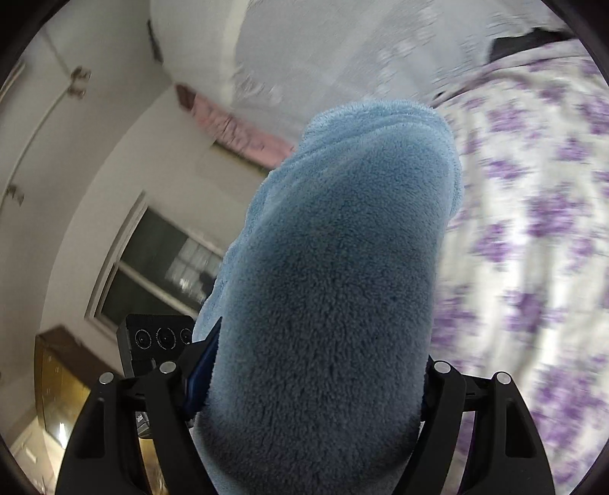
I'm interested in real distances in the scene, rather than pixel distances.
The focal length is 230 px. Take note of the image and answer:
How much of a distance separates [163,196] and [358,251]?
70.42 inches

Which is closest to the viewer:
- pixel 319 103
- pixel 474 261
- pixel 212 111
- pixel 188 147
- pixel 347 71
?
pixel 474 261

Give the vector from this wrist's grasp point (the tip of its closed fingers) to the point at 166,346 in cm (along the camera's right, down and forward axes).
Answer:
(-13.9, 4.9, 6.0)

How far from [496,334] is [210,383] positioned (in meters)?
0.198

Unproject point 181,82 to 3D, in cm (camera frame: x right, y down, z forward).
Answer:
(-64.0, -90.4, 81.2)

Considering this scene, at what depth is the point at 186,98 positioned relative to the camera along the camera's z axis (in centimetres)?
121.6

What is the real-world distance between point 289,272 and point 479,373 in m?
0.172

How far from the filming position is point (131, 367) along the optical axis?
0.466ft

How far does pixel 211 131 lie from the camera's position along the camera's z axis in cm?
134.8

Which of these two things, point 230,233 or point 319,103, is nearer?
point 319,103

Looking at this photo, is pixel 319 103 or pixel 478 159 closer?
pixel 478 159

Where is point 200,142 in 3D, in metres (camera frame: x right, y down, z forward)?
(-0.783, -0.861, 1.441)

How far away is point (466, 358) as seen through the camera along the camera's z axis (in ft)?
0.474

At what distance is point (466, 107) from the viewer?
0.842 feet

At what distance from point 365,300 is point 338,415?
0.036 m

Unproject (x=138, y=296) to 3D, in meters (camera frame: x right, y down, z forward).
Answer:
(-1.328, 0.288, 1.490)

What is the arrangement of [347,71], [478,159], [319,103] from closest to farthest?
[478,159]
[347,71]
[319,103]

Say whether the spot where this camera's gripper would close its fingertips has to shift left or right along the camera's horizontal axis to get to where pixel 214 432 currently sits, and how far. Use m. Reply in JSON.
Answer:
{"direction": "left", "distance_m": 0.033}

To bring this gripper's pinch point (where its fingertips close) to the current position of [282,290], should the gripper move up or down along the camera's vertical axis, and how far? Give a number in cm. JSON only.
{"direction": "up", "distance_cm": 2.7}

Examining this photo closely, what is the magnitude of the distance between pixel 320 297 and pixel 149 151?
1.942 m

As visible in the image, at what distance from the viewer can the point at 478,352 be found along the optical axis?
0.139m

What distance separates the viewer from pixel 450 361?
0.154m

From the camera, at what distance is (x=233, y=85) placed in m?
0.669

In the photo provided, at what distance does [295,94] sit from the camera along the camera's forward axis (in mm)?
627

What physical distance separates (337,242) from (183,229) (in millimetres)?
1724

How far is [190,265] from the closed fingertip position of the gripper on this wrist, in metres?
1.718

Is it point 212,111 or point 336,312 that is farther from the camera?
point 212,111
